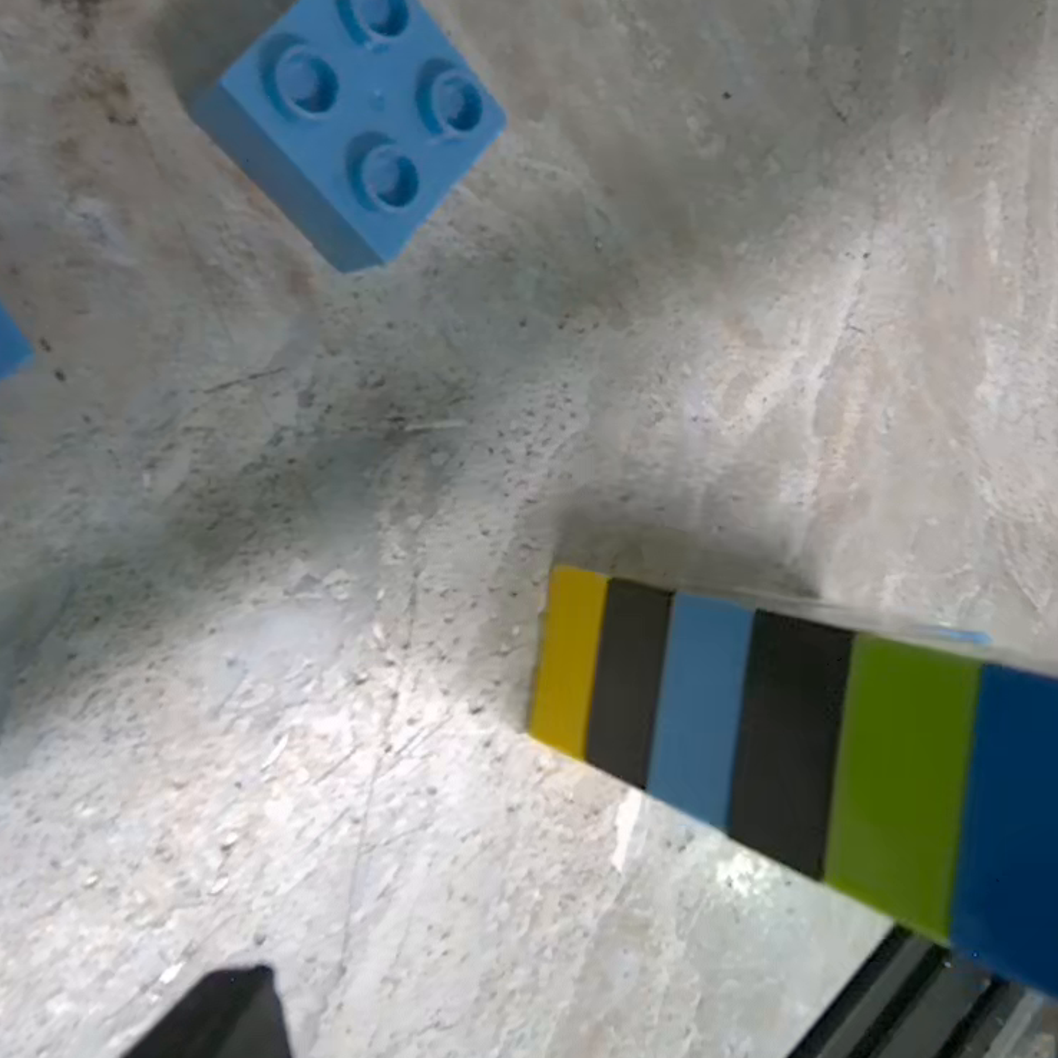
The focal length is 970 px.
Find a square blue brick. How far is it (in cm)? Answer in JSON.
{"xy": [347, 113], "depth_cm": 14.0}
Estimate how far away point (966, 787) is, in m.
0.123
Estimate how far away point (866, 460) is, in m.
0.243
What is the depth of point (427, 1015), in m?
0.176
